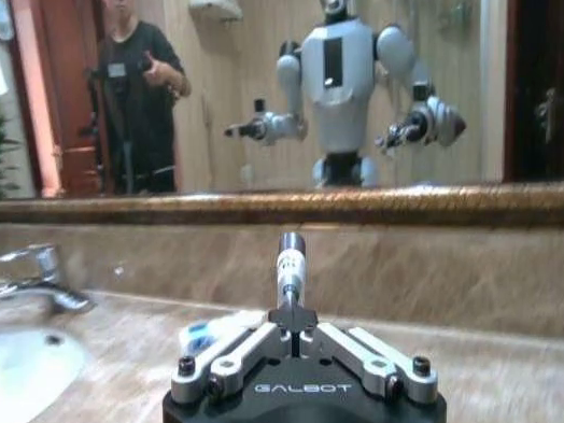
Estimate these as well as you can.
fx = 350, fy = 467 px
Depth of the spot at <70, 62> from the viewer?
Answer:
The camera is 7.7 feet from the spot at <70, 62>.
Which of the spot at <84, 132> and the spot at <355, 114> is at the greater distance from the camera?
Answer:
The spot at <84, 132> sits farther back.
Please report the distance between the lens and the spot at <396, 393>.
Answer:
0.4 feet, roughly.
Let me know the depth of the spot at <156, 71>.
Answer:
It's about 5.5 feet away.
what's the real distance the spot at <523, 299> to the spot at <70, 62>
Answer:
About 8.9 feet, straight-line.
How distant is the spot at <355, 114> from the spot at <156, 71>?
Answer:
It comes to 3.2 feet.
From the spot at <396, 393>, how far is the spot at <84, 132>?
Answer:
Close to 8.5 feet.
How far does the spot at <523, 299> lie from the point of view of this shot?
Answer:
Looks like 1.7 feet.
